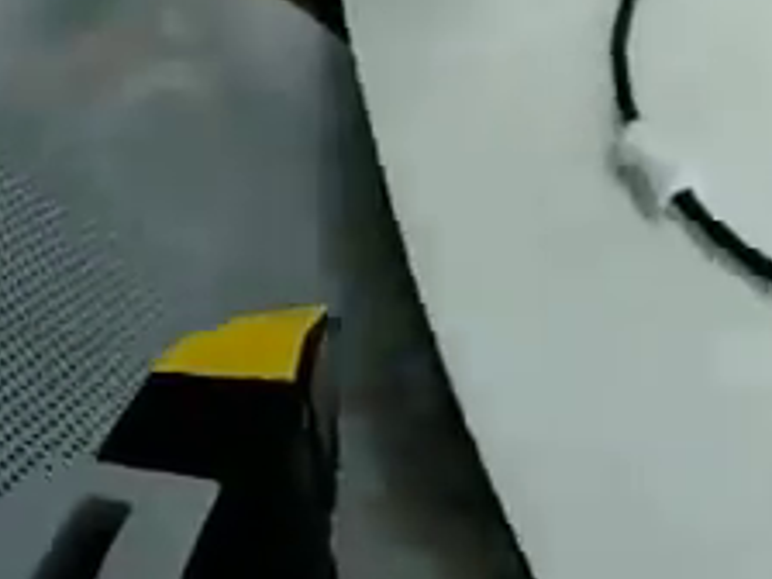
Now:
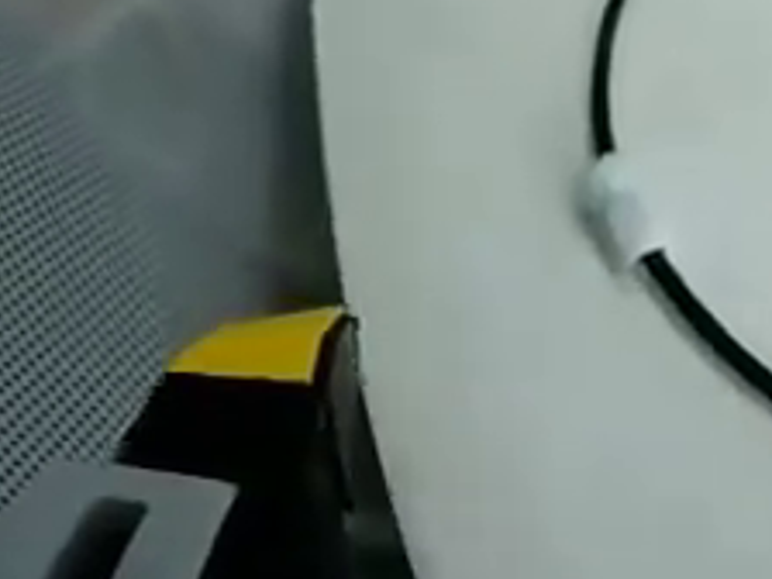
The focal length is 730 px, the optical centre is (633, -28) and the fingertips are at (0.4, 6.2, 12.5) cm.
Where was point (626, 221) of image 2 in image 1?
[657, 172]
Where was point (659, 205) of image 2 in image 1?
[683, 156]
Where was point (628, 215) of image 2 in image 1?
[658, 167]
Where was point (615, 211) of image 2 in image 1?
[646, 165]
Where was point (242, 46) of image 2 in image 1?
[284, 94]
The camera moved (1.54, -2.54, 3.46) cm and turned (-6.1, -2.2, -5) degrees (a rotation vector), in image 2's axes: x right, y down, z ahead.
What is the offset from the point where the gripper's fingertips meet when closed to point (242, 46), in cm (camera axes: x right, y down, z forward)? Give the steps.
Same point in image 1: (284, 94)
Lens distortion: too large to triangulate
Depth ≈ 28.7 cm
Right of the camera ≈ -17.2 cm
Down from the camera ≈ 3.2 cm
From the fingertips = (right, down, depth) - fingertips = (-17.2, 3.2, 28.7) - (0.4, 6.2, 12.5) = (-17.6, -3.0, 16.2) cm
Would closing now pinch that exact spot? no
